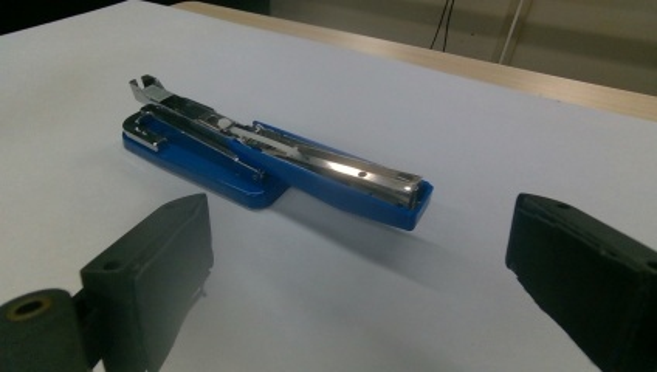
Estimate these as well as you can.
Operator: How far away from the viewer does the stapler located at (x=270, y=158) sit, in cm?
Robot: roughly 18.0 cm
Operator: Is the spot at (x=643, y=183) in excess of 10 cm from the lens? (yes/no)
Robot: yes
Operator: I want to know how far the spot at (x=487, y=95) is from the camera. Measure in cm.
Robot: roughly 28.8 cm
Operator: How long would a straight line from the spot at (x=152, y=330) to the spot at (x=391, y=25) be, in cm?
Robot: roughly 149.5 cm
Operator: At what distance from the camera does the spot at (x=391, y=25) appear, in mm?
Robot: roughly 1365 mm
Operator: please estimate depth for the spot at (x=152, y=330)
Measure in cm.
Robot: roughly 6.4 cm
